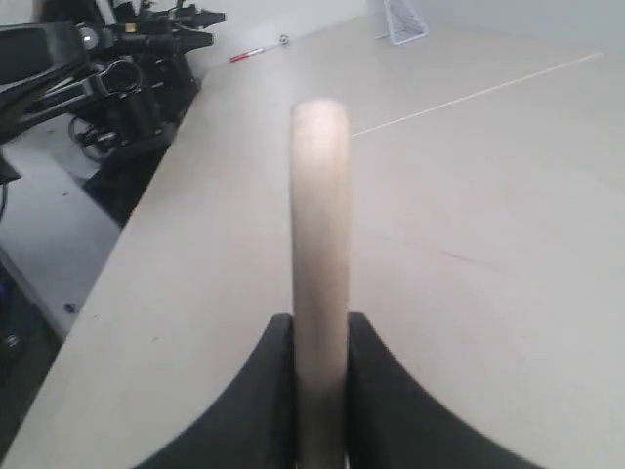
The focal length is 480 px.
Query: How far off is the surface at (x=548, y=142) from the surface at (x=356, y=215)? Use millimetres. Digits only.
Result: 212
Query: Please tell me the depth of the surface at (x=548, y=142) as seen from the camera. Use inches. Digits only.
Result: 19.6
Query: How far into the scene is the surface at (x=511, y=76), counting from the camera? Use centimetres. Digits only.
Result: 70.3
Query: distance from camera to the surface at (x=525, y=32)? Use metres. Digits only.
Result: 0.862
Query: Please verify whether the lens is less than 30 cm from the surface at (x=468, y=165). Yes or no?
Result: No
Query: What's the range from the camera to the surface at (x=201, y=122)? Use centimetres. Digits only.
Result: 106.1
